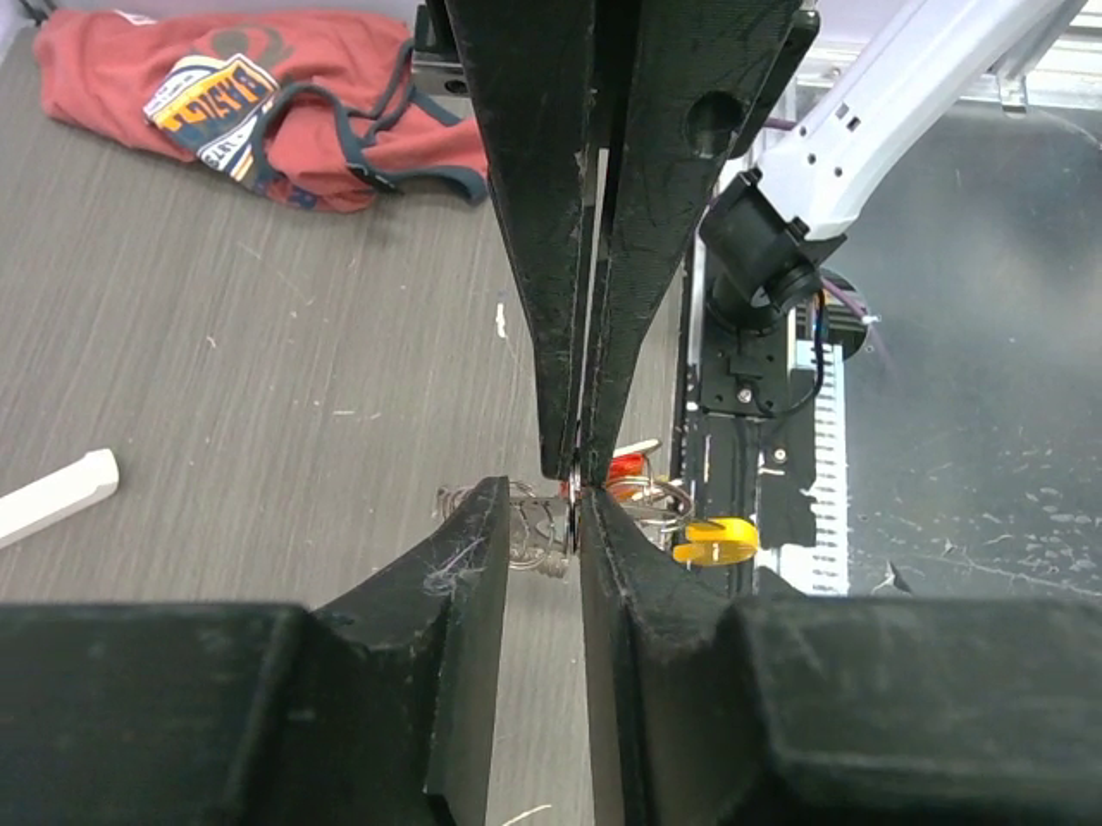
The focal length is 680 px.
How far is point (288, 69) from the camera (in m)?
0.620
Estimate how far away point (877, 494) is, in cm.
51.9
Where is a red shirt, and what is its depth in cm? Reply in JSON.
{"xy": [259, 95], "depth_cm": 61.6}
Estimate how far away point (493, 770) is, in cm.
45.9
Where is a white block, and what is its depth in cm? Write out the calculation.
Location: (50, 491)
Edges: (45, 476), (65, 517)
Span in the image = √((65 - 45)² + (517 - 476)²) = 46 px
Real span ≈ 3.5 cm
Distance = focal length × real span / span in the image = 680 × 3.5 / 46 = 51.7 cm
